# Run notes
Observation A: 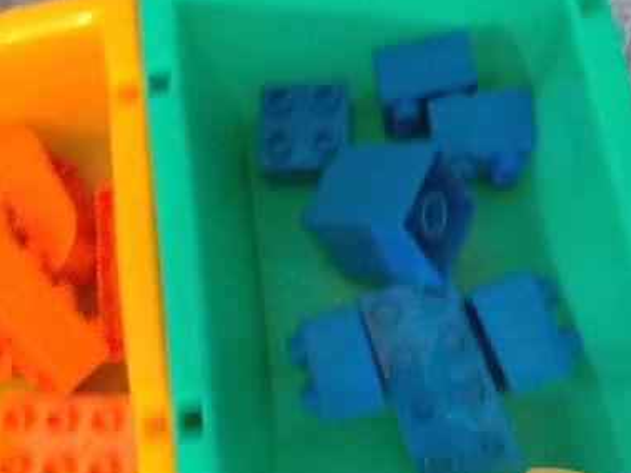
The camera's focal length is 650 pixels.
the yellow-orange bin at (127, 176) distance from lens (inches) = 7
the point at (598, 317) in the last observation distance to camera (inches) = 7
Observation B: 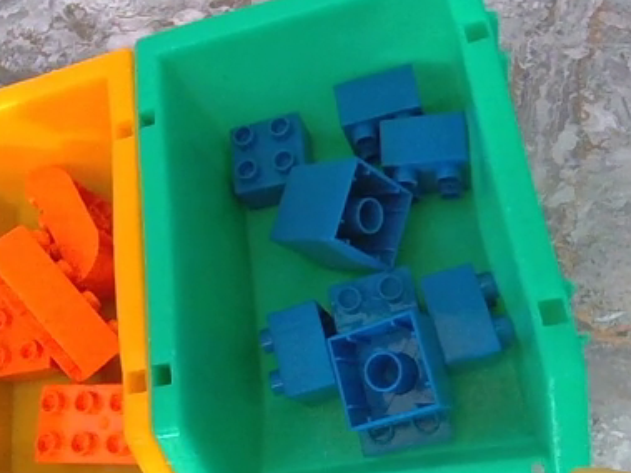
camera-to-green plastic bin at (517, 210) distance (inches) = 7
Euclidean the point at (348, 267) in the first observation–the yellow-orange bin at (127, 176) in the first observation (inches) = 3
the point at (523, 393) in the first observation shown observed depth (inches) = 8
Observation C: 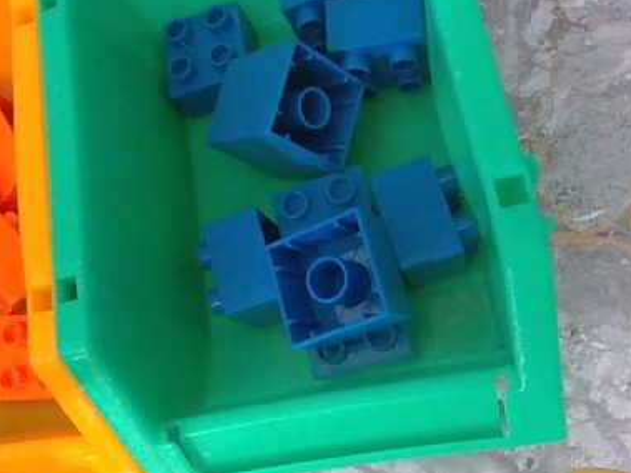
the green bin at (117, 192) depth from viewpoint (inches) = 8
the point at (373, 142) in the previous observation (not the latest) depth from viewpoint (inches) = 10
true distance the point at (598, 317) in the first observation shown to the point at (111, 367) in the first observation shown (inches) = 6
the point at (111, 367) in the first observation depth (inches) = 9
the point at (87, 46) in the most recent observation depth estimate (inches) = 8
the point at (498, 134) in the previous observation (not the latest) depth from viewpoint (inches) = 8
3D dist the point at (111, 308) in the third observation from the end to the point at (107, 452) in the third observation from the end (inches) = 2
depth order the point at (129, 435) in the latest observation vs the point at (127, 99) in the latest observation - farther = point at (127, 99) in the latest observation
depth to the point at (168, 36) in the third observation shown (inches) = 9
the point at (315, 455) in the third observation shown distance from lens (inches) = 7
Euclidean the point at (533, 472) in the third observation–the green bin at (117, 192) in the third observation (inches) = 6
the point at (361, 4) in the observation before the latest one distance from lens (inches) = 9
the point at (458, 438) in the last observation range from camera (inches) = 7
